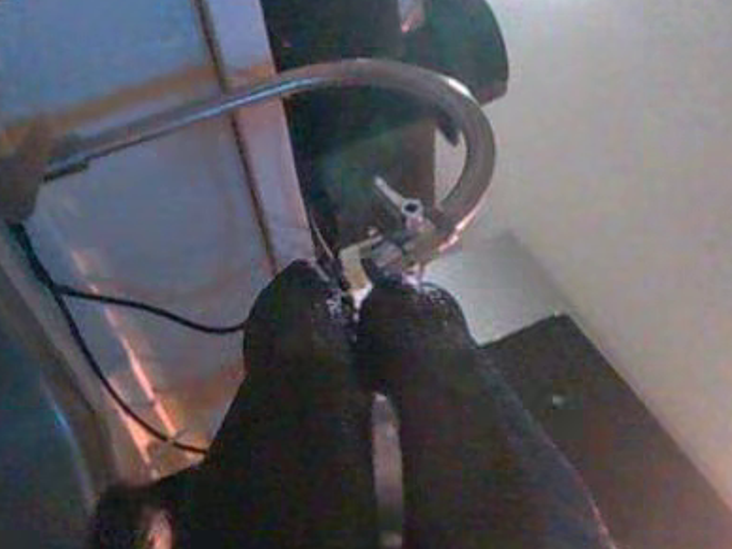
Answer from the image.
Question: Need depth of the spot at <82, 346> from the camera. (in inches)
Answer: 26.7 inches

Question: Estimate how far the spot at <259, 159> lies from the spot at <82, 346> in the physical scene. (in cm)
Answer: 25.2 centimetres

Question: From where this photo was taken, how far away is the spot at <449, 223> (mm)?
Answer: 397 millimetres

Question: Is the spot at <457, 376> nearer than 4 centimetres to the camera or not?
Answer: Nope

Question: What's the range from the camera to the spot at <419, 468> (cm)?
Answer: 6.8 centimetres

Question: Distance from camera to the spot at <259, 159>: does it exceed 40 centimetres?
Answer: Yep

